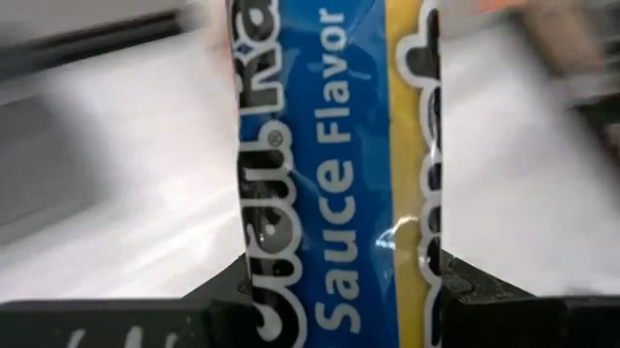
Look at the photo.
Input: Work out how far the point at x=108, y=80 is from the camera's viewpoint. Answer in inches.
Output: 12.9
Input: Report the depth value at the point at x=485, y=71. Answer in inches.
Output: 20.3
Input: Is it the case that the point at x=429, y=40 is closer to the camera than the point at x=232, y=101? Answer yes or no.
Output: Yes.
Input: distance camera the point at x=505, y=26
Answer in inches.
Output: 22.2
Input: When you look at this photo, can you tell me which of the two, the point at x=68, y=239 or the point at x=538, y=228, is positioned farther away from the camera that took it?
Output: point at x=538, y=228
Input: Determine the distance from the point at x=538, y=228 to the point at x=232, y=101. Answer in inches.
Output: 18.1
